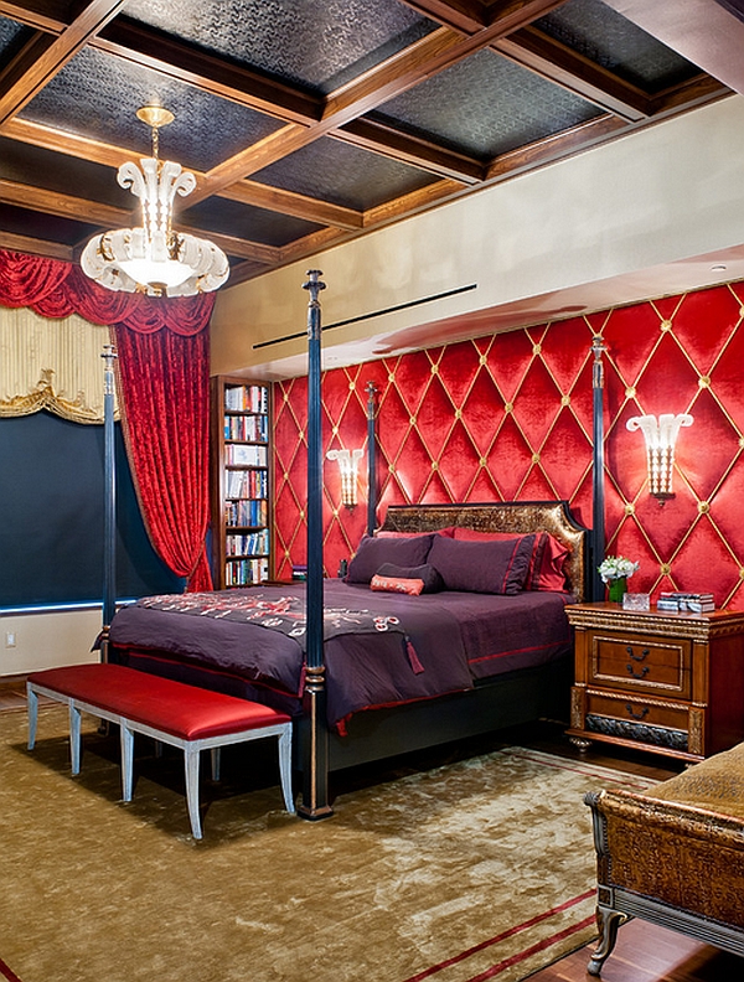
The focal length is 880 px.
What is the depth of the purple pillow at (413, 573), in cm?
492.6
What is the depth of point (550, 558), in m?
4.828
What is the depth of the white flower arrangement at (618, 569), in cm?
435.5
